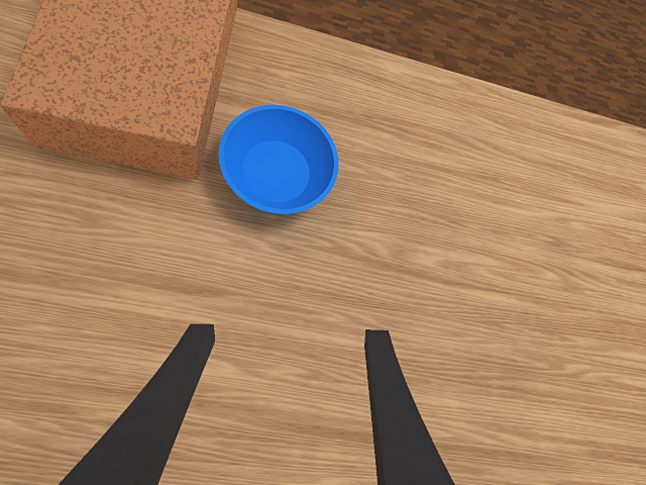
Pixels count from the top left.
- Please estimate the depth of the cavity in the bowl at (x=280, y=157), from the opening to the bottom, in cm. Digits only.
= 2.4
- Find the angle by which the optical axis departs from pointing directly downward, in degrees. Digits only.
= 22
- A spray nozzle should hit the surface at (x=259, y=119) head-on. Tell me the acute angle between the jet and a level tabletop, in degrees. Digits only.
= 29
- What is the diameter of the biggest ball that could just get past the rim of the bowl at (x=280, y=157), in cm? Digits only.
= 8.6
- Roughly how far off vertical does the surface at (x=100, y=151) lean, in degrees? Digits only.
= 0
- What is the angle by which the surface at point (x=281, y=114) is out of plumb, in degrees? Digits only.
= 25
